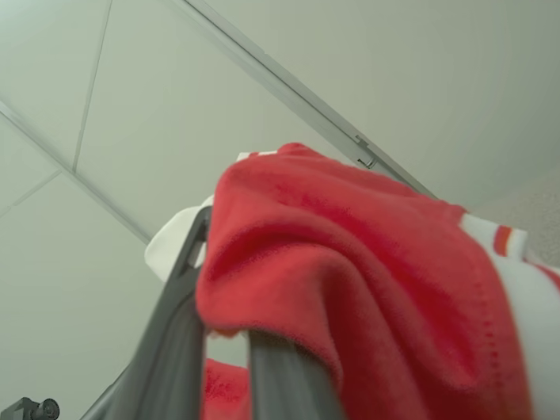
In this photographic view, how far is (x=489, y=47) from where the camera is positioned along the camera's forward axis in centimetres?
66.9

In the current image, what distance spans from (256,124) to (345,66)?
0.238m

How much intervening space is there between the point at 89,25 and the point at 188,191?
509mm

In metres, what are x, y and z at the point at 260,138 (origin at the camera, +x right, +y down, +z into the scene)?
(-0.047, -0.171, 0.932)

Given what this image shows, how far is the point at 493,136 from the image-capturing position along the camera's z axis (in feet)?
2.494

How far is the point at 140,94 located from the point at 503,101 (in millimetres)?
787

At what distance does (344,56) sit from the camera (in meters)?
0.765

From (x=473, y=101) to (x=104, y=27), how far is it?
0.815 metres

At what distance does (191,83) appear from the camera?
2.937 feet

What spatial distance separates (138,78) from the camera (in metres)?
0.944

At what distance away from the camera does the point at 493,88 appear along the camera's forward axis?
0.708 meters

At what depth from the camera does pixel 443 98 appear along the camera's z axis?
74.9 cm

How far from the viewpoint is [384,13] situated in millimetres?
692

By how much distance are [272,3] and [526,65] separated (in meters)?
0.441

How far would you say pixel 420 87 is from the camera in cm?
75.3

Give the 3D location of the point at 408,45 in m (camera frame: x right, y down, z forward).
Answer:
(0.223, -0.289, 0.713)

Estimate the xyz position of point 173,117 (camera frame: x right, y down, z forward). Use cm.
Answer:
(-27.2, -23.9, 97.5)
